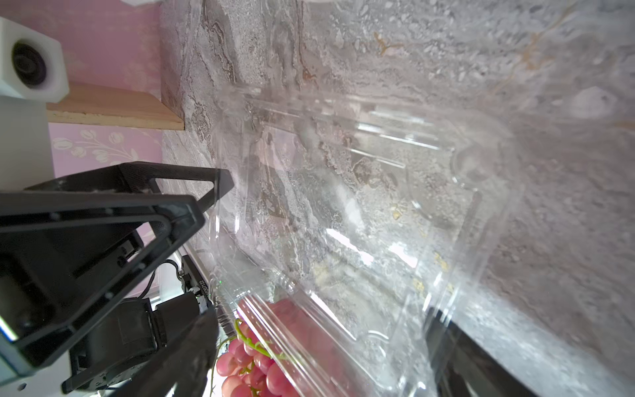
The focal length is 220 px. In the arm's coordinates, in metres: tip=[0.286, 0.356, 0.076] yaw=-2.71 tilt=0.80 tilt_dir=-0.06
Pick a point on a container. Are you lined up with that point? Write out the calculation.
Container: pixel (347, 240)
Where the gripper would land if lowered straight down: (387, 271)
Error right in the picture ≈ -0.031 m
Error up in the picture ≈ 0.012 m
Picture right, in the arm's axes = (cos(yaw), sin(yaw)) = (cos(-2.71), sin(-2.71)) = (-0.908, -0.418)
Picture up, in the arm's axes = (-sin(yaw), cos(yaw)) = (0.418, -0.908)
Move = error right * picture right + error up * picture up = -0.031 * (-0.908, -0.418) + 0.012 * (0.418, -0.908) = (0.033, 0.002) m
Goal = tip + move = (0.286, 0.356) + (0.033, 0.002) = (0.319, 0.358) m
Distance to move = sqrt(0.033^2 + 0.002^2) = 0.033 m
Lined up (within 0.02 m)? 0.033 >= 0.02, so no
